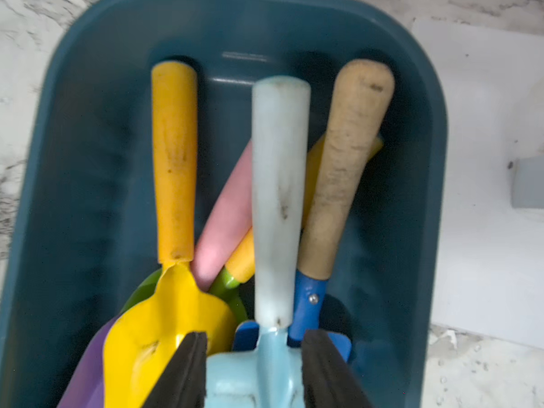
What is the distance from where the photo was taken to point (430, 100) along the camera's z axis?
4.59 inches

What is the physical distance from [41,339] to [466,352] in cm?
21.7

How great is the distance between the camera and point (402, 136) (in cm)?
13.5

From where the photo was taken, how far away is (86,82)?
13.1 cm

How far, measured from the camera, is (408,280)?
0.402 feet

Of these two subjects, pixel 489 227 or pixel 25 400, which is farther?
pixel 489 227

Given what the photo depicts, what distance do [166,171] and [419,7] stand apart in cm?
17.3

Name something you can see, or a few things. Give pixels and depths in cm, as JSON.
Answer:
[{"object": "yellow shovel", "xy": [175, 173], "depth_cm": 14.9}, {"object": "pink handle", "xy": [228, 228], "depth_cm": 15.3}, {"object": "light blue shovel", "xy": [281, 192], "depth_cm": 12.8}, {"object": "wooden-handled blue shovel", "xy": [347, 173], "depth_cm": 12.9}]

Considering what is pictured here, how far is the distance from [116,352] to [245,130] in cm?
12.6

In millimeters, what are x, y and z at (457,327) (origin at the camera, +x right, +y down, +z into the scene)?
(93, 57, 168)

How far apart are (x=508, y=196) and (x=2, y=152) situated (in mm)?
299

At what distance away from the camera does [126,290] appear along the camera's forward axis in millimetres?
179

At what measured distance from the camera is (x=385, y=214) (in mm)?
147

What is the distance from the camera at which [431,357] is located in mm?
184

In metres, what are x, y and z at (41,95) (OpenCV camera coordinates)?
(-0.096, -0.042, 0.116)

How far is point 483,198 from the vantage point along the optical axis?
0.168 m

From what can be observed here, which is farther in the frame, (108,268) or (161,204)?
(108,268)

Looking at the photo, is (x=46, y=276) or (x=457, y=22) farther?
(x=457, y=22)
